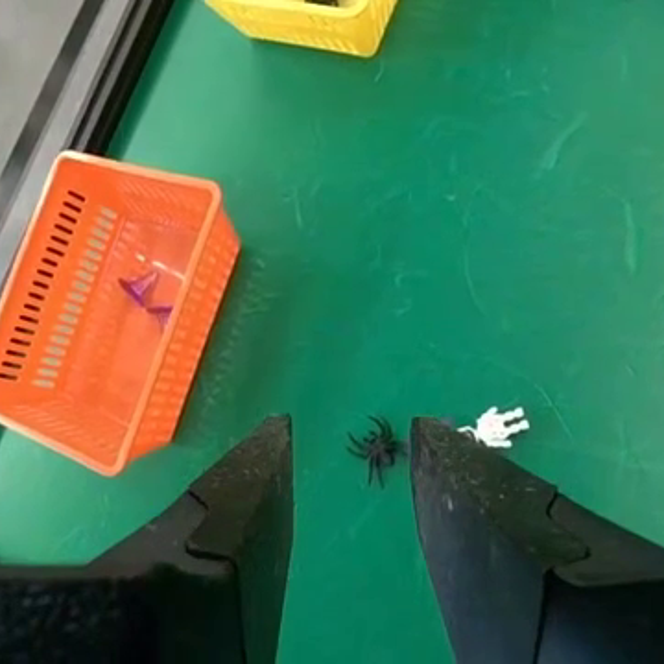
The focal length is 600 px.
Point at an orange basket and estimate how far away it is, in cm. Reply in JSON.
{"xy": [131, 242], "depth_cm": 37.1}
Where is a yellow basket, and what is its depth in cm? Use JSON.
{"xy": [343, 28], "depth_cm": 31.5}
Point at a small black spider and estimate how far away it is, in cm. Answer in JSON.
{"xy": [377, 449], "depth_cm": 30.0}
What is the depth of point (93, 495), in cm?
35.5
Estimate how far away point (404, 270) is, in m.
0.314
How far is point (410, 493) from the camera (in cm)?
29.2
